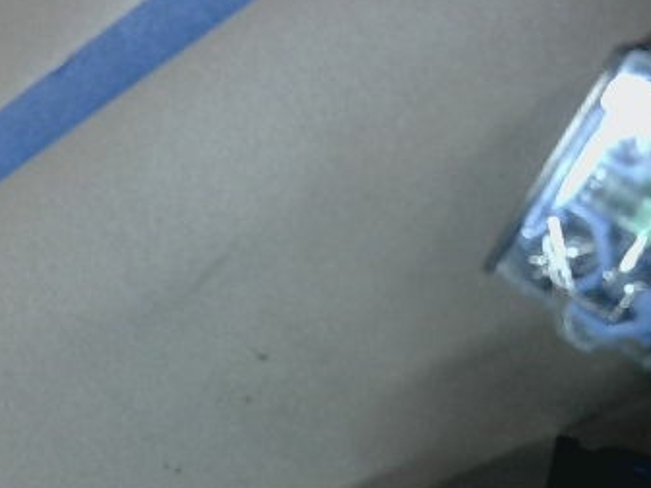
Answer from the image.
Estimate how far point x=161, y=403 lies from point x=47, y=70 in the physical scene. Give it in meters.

0.064 m

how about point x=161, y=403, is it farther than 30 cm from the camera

No

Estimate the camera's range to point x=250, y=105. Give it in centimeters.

15.5 cm

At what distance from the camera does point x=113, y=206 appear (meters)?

0.169 m

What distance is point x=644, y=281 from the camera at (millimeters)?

113 mm

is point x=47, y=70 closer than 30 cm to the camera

Yes

